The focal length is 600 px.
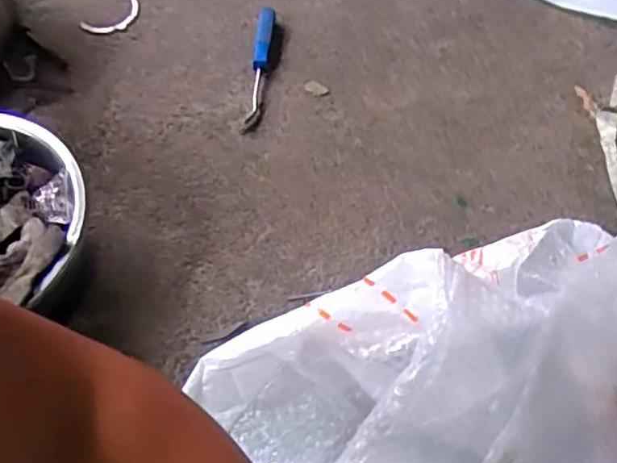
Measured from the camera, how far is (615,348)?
558 millimetres

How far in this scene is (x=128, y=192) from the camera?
71.7 centimetres

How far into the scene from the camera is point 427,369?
460mm

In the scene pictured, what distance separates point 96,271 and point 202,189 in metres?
0.15

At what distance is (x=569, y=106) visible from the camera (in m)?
0.77

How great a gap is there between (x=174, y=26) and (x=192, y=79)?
0.11 m

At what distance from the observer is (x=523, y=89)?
778mm

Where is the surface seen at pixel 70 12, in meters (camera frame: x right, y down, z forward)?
(-0.350, -0.321, 0.890)

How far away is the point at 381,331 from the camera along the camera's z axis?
530 mm

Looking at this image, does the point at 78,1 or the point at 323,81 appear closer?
the point at 323,81

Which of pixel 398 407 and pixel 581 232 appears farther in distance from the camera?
pixel 581 232

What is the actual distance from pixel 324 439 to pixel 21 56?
24.86 inches

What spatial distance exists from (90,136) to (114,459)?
1.850 ft

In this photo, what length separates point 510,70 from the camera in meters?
0.79

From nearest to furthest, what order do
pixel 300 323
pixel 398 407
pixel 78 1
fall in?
pixel 398 407 < pixel 300 323 < pixel 78 1

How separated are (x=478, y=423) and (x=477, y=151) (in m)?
0.37

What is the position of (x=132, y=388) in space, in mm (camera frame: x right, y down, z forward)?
(-90, 81, 304)

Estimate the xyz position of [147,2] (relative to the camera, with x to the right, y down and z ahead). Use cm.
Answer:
(-24.0, -34.0, 90.2)

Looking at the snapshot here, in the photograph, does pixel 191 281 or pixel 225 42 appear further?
pixel 225 42

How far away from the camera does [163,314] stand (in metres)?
0.63

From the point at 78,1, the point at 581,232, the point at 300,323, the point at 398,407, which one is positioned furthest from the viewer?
the point at 78,1

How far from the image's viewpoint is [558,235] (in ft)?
1.99

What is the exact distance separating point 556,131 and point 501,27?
0.573 ft
